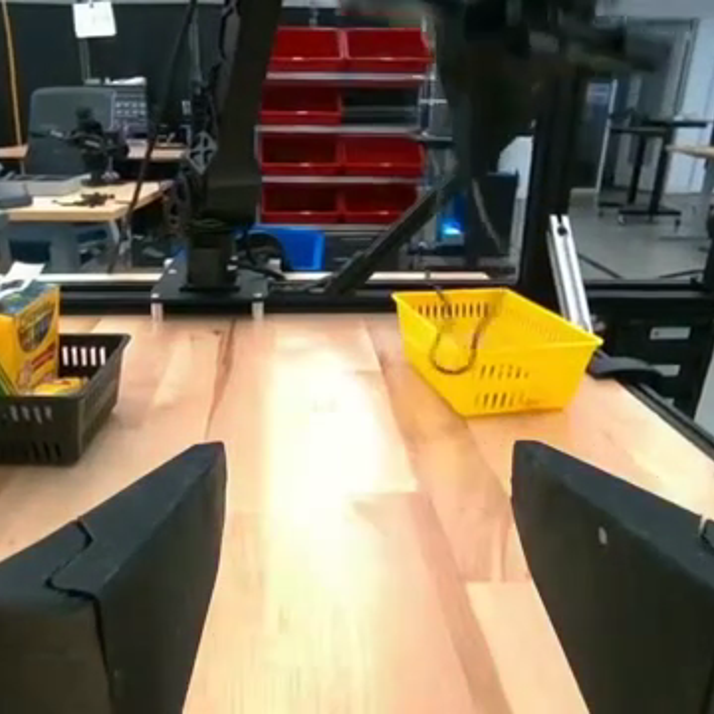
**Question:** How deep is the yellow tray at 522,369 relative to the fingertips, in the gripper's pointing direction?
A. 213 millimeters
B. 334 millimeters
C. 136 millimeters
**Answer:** B.

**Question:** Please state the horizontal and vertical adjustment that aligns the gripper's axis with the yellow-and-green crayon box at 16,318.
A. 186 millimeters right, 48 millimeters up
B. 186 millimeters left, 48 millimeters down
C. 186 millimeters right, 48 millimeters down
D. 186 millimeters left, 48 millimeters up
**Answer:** B.

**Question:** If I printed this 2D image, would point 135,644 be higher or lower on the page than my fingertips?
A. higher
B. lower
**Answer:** B.

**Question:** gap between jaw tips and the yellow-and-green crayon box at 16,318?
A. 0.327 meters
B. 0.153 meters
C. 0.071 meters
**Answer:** A.

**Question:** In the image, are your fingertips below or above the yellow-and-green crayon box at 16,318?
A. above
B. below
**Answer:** B.

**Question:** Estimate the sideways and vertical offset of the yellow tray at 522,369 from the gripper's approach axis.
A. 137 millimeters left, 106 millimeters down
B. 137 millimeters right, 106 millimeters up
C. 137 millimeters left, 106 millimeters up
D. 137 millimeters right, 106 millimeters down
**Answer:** D.

